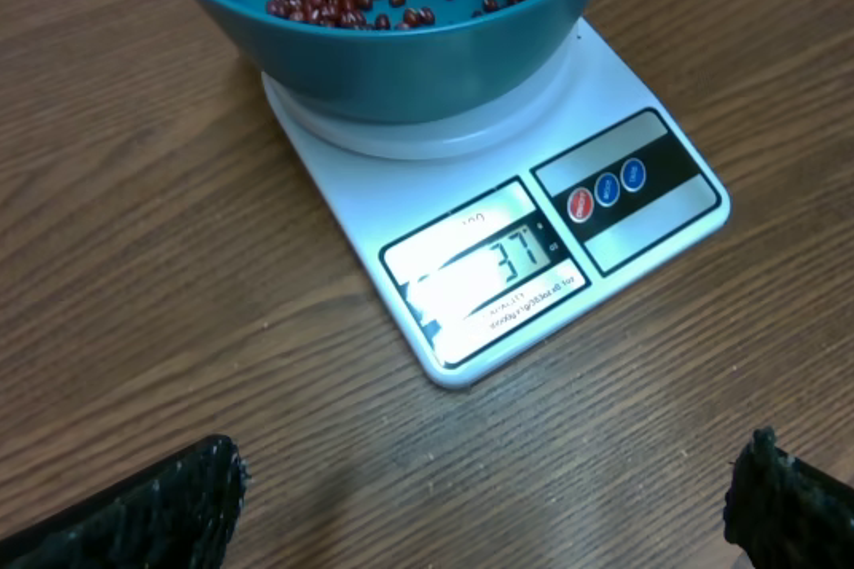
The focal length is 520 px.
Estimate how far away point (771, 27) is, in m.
0.285
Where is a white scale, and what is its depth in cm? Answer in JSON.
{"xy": [513, 204], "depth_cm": 21.4}
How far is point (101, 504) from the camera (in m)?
0.066
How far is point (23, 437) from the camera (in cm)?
19.4
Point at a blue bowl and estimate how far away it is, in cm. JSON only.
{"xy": [415, 75], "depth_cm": 16.0}
